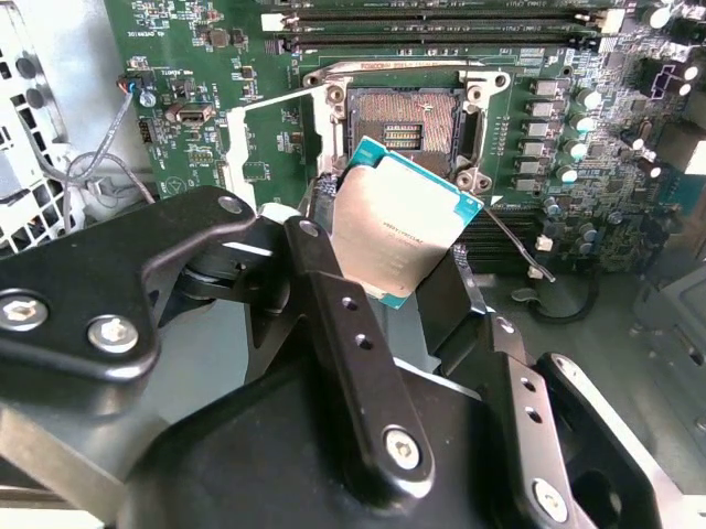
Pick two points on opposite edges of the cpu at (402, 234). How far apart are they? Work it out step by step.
Actual span ≈ 4.3 cm
Edges: (336, 195), (441, 257)
Apparent span = √((441 - 336)² + (257 - 195)²) = 122 px
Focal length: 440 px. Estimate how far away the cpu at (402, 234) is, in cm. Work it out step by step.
Distance from the camera = focal length × actual span / apparent span = 440 × 4.3 / 122 = 15.5 cm
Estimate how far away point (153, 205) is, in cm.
9.1
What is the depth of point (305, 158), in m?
0.244
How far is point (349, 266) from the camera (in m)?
0.156
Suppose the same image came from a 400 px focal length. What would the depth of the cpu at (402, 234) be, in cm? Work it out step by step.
Distance from the camera = focal length × actual span / apparent span = 400 × 4.3 / 122 = 14.1 cm
